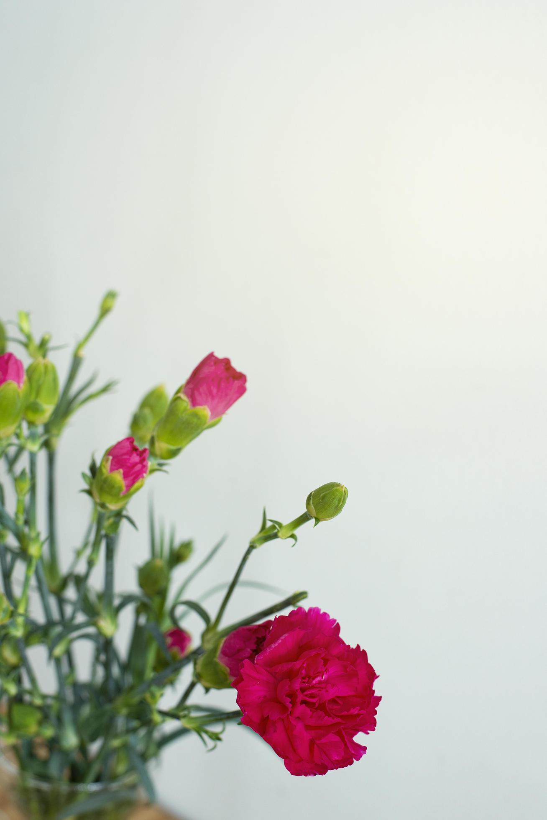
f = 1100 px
<question>What's the depth to the thin green leaf seen at (199, 568)?</question>
<answer>Roughly 41.7 centimetres.</answer>
<question>Find which of the point at (467, 606) and the curved stem seen at (232, 585) lies farther from the camera.</question>
<answer>The point at (467, 606) is further.</answer>
<question>Could you estimate how far the carnation in bloom seen at (308, 694) is from the camera?</question>
<answer>The camera is 31.8 centimetres from the carnation in bloom seen at (308, 694).</answer>
<question>Which one is less deep in the scene, the point at (310, 94) or the carnation bud seen at (198, 405)?</question>
<answer>That would be the carnation bud seen at (198, 405).</answer>
<question>Looking at this photo, what's the depth of the point at (536, 237)?</question>
<answer>Somewhere near 40.8 centimetres.</answer>
<question>Find the real distance, not the image one, between the thin green leaf seen at (199, 568) and the curved stem seen at (232, 585).</question>
<answer>It comes to 7.2 centimetres.</answer>
<question>At what distance from the camera does the point at (399, 242) appear?</question>
<answer>Approximately 43.7 centimetres.</answer>
